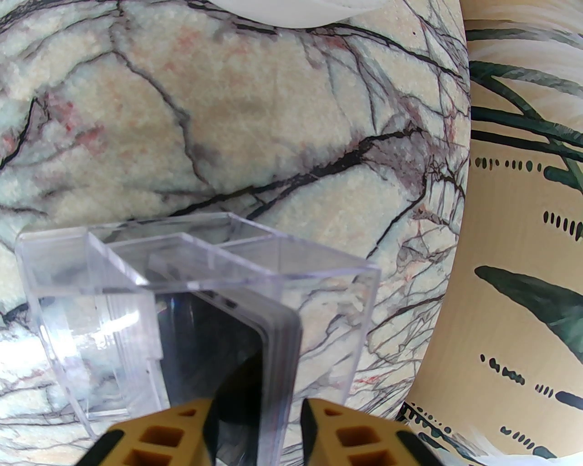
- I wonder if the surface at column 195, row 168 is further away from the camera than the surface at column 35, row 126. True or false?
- True
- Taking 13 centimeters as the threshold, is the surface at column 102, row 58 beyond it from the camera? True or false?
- False
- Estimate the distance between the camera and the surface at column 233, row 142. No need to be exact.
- The camera is separated from the surface at column 233, row 142 by 12 centimeters.
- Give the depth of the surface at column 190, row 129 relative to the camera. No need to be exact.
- The image puts the surface at column 190, row 129 at a depth of 11 centimeters.
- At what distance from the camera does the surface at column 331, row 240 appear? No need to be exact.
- Looking through the camera, the surface at column 331, row 240 is about 16 centimeters away.
